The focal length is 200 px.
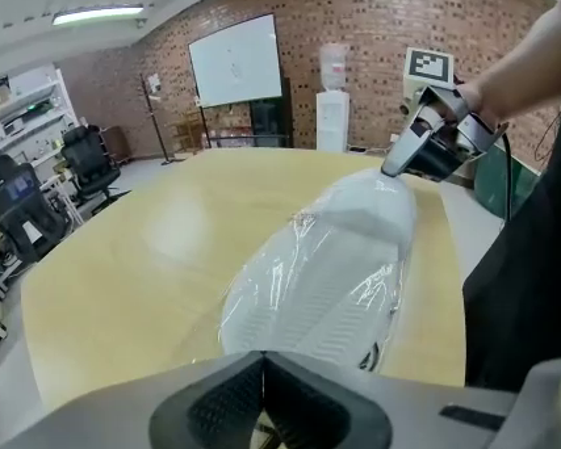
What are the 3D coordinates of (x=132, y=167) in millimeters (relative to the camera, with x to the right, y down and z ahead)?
(-3197, -1371, 3657)

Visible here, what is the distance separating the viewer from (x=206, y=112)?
2510 mm

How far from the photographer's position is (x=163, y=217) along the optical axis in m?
0.286

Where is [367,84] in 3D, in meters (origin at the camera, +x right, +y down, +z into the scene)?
(0.964, -1.560, 1.940)

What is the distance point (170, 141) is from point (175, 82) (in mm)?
1100

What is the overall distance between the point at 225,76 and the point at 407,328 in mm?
2739

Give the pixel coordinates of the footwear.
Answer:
[338, 271]

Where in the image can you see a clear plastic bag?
(271,301)

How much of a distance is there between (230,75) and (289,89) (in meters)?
0.726

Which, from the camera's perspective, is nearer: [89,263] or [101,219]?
[89,263]

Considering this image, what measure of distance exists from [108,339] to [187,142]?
12.062ft

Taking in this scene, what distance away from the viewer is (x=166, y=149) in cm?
349.1

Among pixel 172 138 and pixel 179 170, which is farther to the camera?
pixel 172 138

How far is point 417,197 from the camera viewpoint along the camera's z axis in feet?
0.906

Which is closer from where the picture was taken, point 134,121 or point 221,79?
point 221,79

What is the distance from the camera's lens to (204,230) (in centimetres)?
24.5

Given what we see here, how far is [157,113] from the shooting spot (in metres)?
3.193

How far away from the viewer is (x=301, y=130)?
8.382 feet

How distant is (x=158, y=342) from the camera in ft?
0.410
